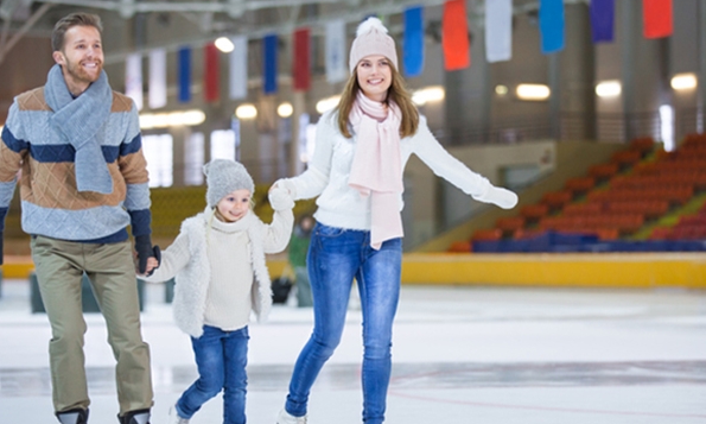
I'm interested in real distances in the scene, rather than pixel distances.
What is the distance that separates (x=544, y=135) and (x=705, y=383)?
28205mm

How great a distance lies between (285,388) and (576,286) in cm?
1595

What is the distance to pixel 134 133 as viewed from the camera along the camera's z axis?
4574 millimetres

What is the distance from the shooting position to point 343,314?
4702 millimetres

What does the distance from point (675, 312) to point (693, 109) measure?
20215 millimetres

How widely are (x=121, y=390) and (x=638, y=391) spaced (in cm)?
335

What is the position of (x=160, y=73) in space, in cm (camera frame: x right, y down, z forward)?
(-437, -315, 2882)

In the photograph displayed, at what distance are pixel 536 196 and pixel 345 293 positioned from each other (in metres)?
25.4

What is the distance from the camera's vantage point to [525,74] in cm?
3611

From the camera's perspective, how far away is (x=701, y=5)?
30.5 m

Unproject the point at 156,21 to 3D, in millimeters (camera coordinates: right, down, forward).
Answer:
(-6527, -6294, 42059)

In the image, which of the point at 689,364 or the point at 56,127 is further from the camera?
the point at 689,364

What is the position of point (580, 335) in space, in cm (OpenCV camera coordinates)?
(201, 109, 1112)

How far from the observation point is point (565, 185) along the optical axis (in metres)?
30.2

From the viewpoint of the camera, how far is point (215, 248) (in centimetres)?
463

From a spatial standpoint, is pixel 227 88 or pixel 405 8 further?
pixel 227 88

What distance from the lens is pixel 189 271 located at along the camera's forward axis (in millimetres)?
4621

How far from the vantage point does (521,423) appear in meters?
5.64

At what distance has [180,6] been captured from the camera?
97.5ft

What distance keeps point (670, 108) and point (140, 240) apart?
33.4 m

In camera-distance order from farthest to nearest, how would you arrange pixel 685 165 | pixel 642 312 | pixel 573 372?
1. pixel 685 165
2. pixel 642 312
3. pixel 573 372

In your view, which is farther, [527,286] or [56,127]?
[527,286]

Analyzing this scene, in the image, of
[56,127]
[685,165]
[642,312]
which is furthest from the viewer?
[685,165]
